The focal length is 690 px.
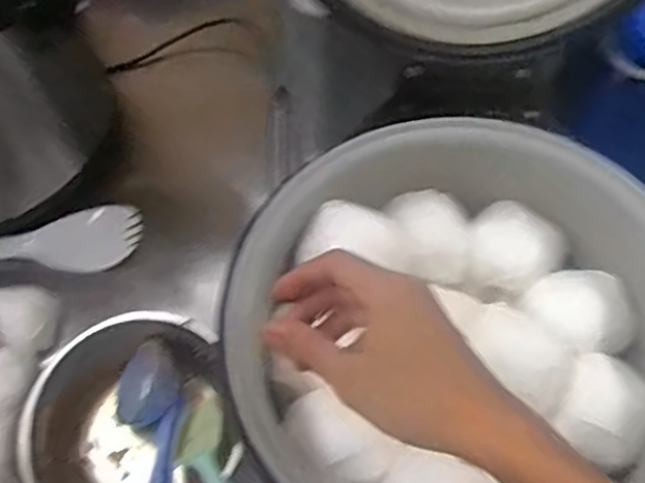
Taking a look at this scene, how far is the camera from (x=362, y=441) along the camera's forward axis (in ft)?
1.723

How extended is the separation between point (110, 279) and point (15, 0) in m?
0.363

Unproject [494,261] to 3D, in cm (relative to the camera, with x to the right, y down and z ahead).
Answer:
(15.3, 1.8, 61.2)

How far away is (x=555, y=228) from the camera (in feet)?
2.009

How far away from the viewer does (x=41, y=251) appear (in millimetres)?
897

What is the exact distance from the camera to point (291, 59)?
1021 mm

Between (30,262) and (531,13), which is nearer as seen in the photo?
(531,13)

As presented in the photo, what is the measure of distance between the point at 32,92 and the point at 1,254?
0.828 ft

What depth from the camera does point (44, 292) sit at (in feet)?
2.825

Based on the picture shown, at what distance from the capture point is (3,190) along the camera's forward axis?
2.758ft

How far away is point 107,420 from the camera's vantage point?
795 mm

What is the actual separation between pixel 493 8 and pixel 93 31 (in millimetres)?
900

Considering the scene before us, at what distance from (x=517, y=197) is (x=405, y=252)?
116 millimetres

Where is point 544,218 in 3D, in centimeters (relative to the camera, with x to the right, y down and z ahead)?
(20.0, -2.1, 61.7)

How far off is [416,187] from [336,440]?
0.236 metres

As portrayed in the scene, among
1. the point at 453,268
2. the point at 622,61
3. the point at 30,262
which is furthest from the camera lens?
the point at 30,262

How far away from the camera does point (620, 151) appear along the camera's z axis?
0.812 m

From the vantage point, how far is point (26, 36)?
0.699 metres

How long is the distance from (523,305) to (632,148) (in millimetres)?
326

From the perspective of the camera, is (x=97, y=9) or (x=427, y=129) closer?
(x=427, y=129)

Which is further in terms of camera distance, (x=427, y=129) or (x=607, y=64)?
(x=607, y=64)

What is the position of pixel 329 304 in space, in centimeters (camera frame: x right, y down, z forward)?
(0.4, 3.8, 41.1)

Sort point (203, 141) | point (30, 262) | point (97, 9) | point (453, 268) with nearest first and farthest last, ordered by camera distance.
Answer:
point (453, 268) < point (30, 262) < point (203, 141) < point (97, 9)
